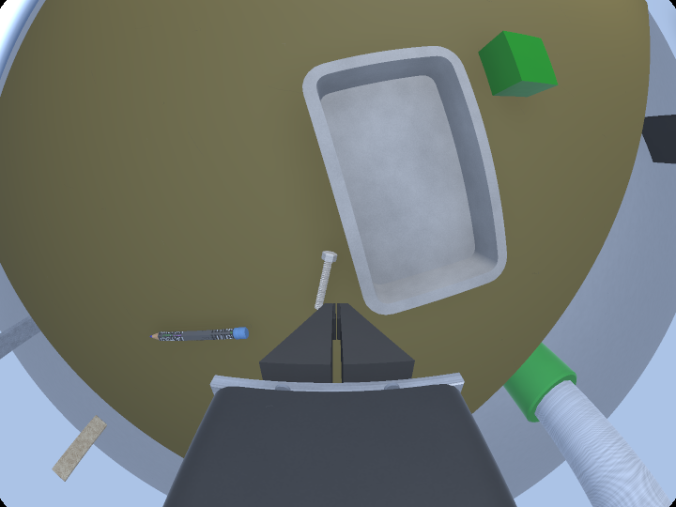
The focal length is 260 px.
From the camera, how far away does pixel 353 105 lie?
0.16 meters

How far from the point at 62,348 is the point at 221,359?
0.35 m

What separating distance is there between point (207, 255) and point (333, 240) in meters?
0.10

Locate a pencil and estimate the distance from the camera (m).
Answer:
[203,334], 0.200 m

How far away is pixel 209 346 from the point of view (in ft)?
0.70

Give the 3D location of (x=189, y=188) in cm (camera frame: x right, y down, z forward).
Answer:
(-11.7, -5.1, 17.7)

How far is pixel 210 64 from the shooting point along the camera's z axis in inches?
5.97

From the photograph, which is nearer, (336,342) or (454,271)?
(454,271)

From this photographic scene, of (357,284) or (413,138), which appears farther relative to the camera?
(357,284)

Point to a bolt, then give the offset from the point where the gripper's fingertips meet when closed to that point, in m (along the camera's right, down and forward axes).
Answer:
(325, 276), offset (-0.008, -0.017, 0.045)

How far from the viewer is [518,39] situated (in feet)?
0.35

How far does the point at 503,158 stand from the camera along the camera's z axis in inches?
6.70

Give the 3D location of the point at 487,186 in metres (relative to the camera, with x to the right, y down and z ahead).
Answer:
(0.095, -0.042, 0.142)

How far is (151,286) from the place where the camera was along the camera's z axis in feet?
0.65

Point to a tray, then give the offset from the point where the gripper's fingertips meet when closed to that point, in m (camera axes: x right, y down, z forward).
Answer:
[408,174], offset (0.051, -0.090, 0.030)

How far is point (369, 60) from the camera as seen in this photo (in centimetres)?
12.3

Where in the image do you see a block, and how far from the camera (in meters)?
(517, 65), 0.114 meters

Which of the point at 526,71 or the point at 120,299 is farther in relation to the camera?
the point at 120,299

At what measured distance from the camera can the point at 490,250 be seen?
0.16 meters

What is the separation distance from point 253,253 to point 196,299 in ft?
0.23

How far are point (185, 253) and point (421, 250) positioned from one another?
0.19 meters
